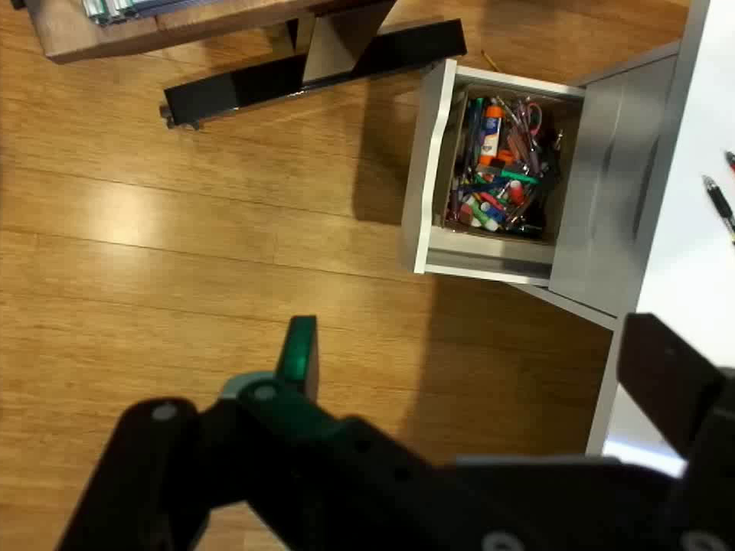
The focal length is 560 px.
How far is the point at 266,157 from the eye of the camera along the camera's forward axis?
1.281 meters

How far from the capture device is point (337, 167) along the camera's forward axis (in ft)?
4.283

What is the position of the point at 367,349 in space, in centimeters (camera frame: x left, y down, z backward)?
(0.1, 18.1, -137.1)

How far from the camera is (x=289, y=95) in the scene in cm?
120.3

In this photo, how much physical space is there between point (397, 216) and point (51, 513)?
3.575ft

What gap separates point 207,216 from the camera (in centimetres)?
128.0

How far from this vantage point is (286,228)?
1.308m

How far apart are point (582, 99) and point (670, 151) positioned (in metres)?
0.328

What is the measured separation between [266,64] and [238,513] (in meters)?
1.064

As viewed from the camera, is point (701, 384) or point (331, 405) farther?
point (331, 405)

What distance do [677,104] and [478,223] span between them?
0.409 metres

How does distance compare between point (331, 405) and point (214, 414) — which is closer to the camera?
point (214, 414)

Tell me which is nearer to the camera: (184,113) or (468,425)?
(184,113)

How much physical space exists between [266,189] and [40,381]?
0.680m

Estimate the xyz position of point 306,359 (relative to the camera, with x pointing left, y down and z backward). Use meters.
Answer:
(0.014, 0.020, -0.133)

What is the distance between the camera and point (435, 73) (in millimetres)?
936

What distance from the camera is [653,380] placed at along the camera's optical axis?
0.142m

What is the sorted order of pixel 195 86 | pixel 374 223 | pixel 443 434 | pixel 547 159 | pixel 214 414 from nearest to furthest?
pixel 214 414 → pixel 547 159 → pixel 195 86 → pixel 374 223 → pixel 443 434

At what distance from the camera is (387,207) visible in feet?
4.370

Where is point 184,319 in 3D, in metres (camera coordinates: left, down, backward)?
(0.427, 0.103, -1.304)

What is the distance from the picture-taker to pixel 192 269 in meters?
1.291

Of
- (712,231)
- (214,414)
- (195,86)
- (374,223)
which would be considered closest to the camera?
(214,414)

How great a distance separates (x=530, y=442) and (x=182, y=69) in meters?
1.241
